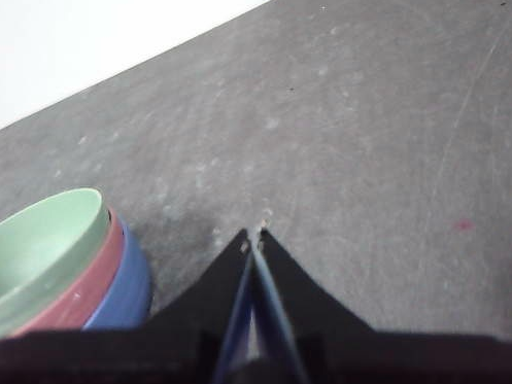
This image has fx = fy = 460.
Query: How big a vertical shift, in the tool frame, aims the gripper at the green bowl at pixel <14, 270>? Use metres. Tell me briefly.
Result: 0.176 m down in the wrist view.
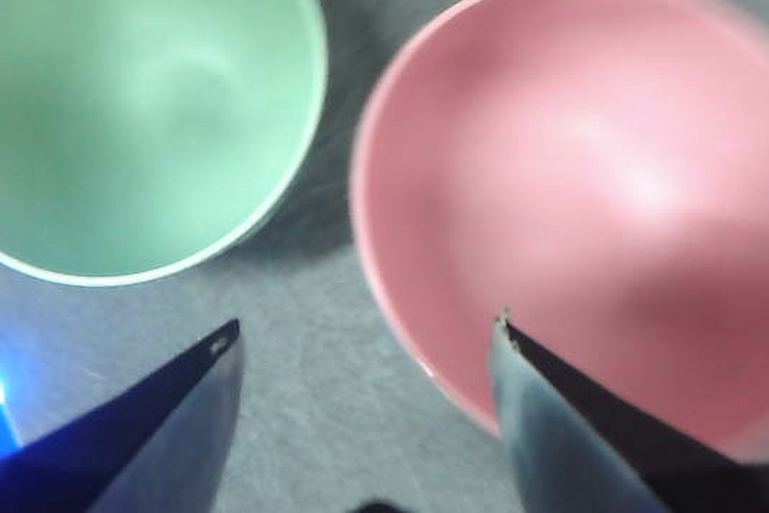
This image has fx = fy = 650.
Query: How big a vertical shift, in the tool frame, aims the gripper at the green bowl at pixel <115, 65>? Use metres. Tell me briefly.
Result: 0.027 m up in the wrist view.
